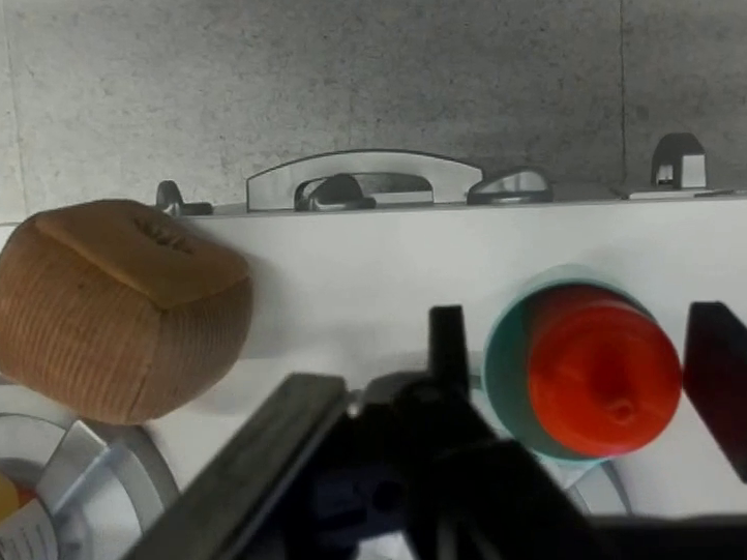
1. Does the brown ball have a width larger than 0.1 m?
no
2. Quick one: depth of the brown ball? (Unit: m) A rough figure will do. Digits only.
0.21
